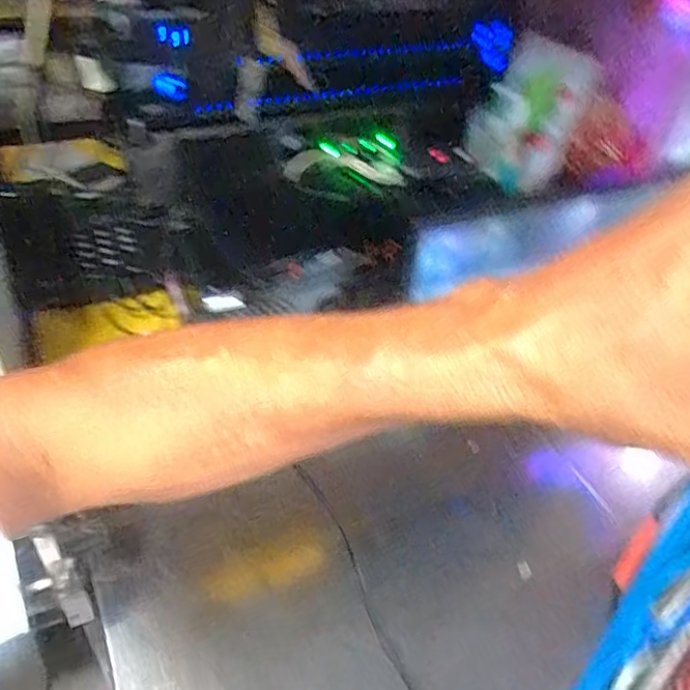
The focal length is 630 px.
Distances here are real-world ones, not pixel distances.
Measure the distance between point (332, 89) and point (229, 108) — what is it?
0.130m

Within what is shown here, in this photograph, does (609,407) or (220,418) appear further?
(220,418)

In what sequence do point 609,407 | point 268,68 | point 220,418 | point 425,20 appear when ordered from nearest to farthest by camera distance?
point 609,407
point 220,418
point 268,68
point 425,20

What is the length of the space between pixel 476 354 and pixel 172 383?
0.129m

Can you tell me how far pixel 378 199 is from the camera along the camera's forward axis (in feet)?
2.474

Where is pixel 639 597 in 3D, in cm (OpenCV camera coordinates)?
(10.4, 8.9, 22.4)

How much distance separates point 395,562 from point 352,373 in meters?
0.531

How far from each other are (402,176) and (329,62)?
0.489 feet

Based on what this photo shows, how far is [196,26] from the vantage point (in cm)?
57.6

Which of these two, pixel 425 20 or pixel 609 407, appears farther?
pixel 425 20

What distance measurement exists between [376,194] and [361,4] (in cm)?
20.1

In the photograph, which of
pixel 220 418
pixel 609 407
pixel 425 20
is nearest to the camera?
pixel 609 407

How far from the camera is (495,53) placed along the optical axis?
0.769 m

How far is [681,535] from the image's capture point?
0.732 feet

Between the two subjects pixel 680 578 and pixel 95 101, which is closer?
pixel 680 578

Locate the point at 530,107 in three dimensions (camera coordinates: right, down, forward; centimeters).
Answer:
(20.8, -26.6, 70.8)

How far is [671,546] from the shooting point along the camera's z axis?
223 mm

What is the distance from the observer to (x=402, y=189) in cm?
75.1

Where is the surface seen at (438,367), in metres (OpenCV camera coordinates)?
(0.034, 0.008, 0.227)

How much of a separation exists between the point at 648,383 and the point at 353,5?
0.616 metres

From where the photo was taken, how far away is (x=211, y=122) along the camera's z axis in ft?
2.145

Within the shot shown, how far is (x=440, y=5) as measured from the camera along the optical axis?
72.1 centimetres

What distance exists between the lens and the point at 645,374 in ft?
0.626
